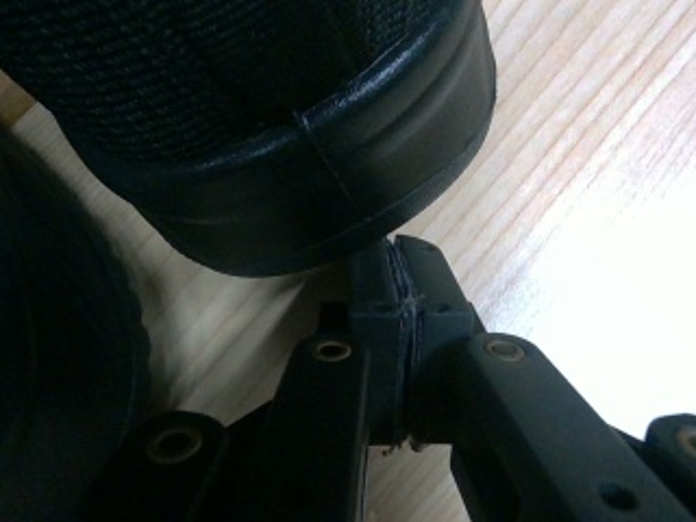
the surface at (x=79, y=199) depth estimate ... 0.128 m.
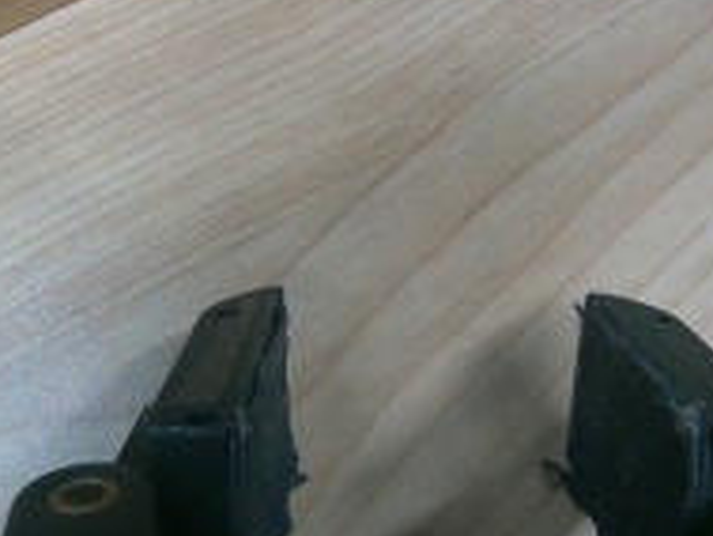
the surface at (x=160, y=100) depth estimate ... 0.130 m.
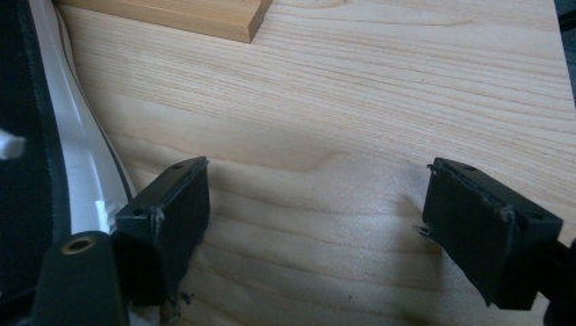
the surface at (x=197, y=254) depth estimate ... 0.098 m.
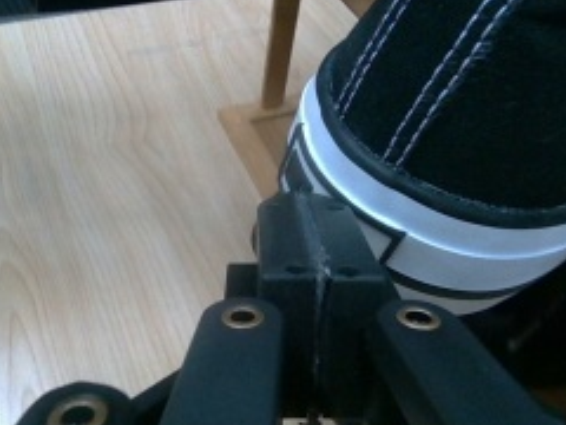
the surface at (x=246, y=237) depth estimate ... 0.364 m.
